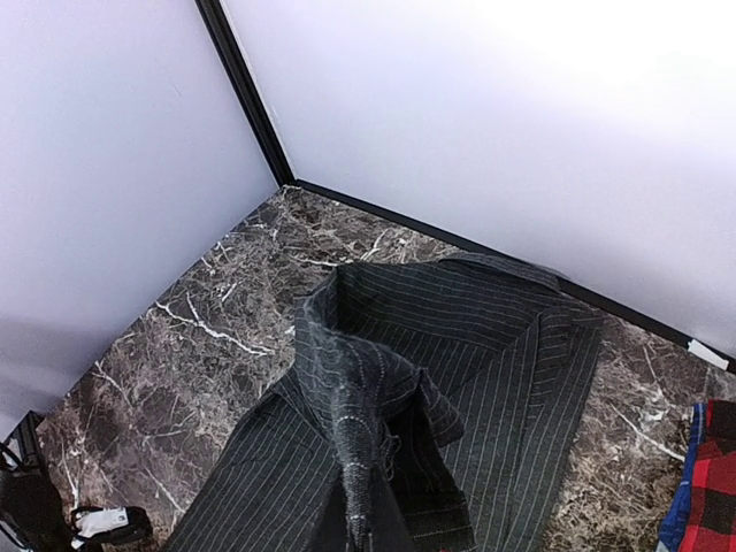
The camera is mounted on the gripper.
1. Checking: how far is the spot at pixel (591, 399) from my camera right now? A rough figure will do. Answer in a sentence.
The estimated depth of the spot at pixel (591, 399) from the camera is 36 cm.
2. Checking: how far is the spot at pixel (627, 397) from my camera right now? A rough figure will do. Answer in a sentence.
Seen from the camera, the spot at pixel (627, 397) lies at a depth of 35 cm.
3. How much farther than the spot at pixel (538, 278) is the spot at pixel (452, 202) from the camera? A rough figure will do. Answer in a sentence.
In this image, the spot at pixel (452, 202) is behind the spot at pixel (538, 278) by roughly 8 cm.
4. Tell me the distance between the camera and the spot at pixel (628, 499). A rough figure will do. Answer in a sentence.
The estimated depth of the spot at pixel (628, 499) from the camera is 28 cm.
5. Could you figure out which of the spot at pixel (320, 136) and the spot at pixel (177, 472) is farther away? Answer in a sentence.
Of the spot at pixel (320, 136) and the spot at pixel (177, 472), the one with the larger depth is the spot at pixel (320, 136).
6. Length of the straight line joining the spot at pixel (591, 399) and the spot at pixel (452, 202)? A rough figure will do. Answer in a sentence.
Measured in 3D, the distance from the spot at pixel (591, 399) to the spot at pixel (452, 202) is 33 cm.
7. What is the distance between the spot at pixel (538, 278) and the spot at pixel (177, 472), measured point to point? A rough figure will do. Answer in a sentence.
A straight line from the spot at pixel (538, 278) to the spot at pixel (177, 472) would be 52 cm long.
8. What distance separates the spot at pixel (628, 499) from the spot at pixel (320, 136)? A rough figure will do. Answer in a sentence.
Taking depth into account, the spot at pixel (628, 499) and the spot at pixel (320, 136) are 68 cm apart.
